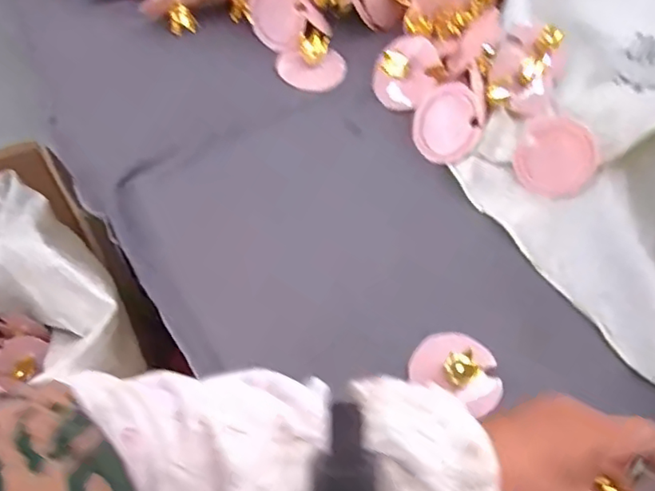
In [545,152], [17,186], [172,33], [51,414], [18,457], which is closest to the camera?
[18,457]

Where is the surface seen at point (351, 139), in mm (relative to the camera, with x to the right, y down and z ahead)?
(26, -108, 599)

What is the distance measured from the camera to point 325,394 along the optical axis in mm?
324

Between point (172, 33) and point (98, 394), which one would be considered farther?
point (172, 33)

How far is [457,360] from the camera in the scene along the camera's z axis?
0.453 meters

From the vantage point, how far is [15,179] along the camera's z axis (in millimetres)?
817

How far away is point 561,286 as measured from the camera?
1.732 feet

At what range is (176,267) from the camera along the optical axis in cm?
53.4

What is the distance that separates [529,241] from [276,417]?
1.150ft

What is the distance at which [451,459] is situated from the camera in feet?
0.914

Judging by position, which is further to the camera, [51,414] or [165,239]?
[165,239]

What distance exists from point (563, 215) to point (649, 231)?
9.0 cm

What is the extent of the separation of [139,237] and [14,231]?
367 mm

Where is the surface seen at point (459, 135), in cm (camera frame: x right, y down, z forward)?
(13.1, -10.8, 57.2)

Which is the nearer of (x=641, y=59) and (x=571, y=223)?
(x=571, y=223)

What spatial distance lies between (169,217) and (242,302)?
10.4 cm

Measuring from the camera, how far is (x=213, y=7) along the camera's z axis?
0.666 m

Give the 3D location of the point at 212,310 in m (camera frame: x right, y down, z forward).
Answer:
(-0.107, 0.061, 0.532)

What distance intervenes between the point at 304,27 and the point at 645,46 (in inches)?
15.66

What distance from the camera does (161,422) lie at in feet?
0.918

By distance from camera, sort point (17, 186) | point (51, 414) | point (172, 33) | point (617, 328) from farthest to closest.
point (17, 186), point (172, 33), point (617, 328), point (51, 414)

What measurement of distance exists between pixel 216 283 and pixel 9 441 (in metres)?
0.302

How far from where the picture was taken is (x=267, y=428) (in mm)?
284
